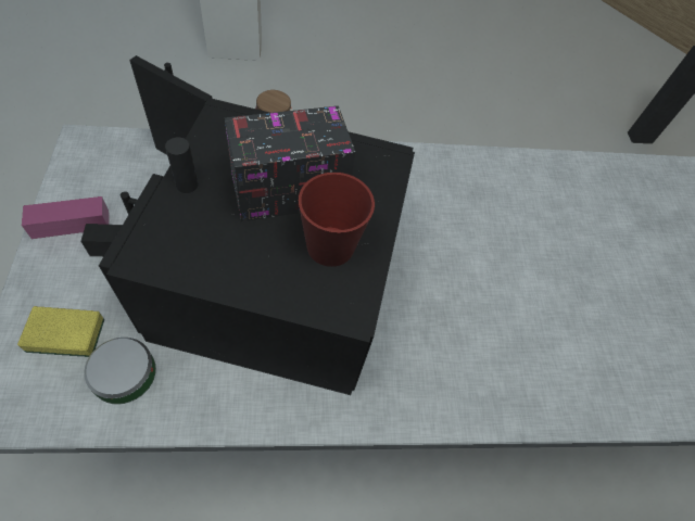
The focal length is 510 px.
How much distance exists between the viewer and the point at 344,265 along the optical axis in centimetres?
61.3

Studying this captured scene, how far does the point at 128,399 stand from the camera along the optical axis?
2.221 feet

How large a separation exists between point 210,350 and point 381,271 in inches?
10.57

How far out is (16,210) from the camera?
158.6 cm

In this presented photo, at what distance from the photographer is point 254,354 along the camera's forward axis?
0.676m

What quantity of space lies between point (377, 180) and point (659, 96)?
170.5cm

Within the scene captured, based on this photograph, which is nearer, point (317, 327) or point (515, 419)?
point (317, 327)

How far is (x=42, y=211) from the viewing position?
79.0 cm

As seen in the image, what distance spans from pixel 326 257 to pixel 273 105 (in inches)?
14.93

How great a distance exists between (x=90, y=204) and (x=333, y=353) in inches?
18.73

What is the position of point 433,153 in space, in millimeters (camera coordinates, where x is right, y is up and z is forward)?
(167, 207, 993)

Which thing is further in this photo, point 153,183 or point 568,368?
point 568,368

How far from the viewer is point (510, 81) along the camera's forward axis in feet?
7.112

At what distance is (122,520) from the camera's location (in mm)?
1176

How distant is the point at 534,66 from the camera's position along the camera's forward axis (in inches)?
88.22

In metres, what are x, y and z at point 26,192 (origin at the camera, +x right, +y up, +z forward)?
(-1.015, 0.215, 1.623)

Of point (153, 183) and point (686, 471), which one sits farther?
point (686, 471)
